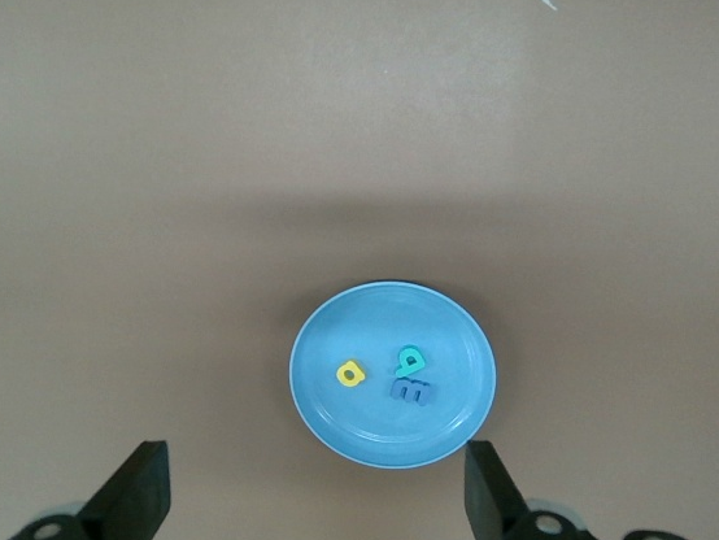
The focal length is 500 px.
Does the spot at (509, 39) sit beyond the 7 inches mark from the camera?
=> Yes
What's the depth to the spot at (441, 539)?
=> Around 21.9 inches
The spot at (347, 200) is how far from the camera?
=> Around 18.3 inches
